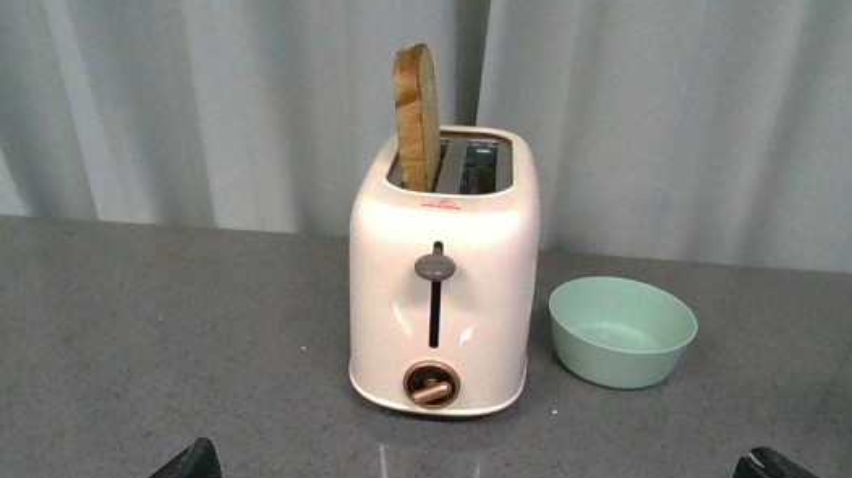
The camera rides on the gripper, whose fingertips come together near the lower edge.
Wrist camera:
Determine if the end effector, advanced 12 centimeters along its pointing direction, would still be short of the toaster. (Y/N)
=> Y
